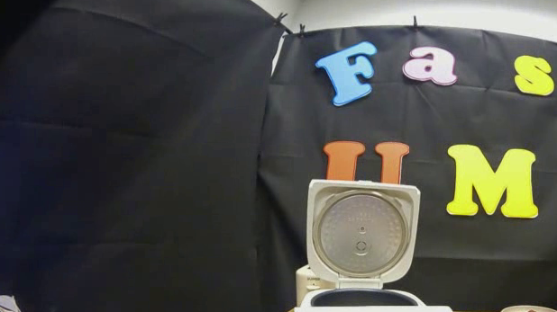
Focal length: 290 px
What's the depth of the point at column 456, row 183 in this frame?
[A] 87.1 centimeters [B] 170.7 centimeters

[A] 87.1 centimeters

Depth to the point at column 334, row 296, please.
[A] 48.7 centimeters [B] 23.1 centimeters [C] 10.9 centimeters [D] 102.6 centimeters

[A] 48.7 centimeters

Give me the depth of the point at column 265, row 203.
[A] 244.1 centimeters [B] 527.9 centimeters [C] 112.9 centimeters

[C] 112.9 centimeters

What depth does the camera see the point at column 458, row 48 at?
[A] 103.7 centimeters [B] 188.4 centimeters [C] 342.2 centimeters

[A] 103.7 centimeters

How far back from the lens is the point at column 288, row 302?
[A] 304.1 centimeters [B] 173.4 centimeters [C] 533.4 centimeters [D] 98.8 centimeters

[D] 98.8 centimeters

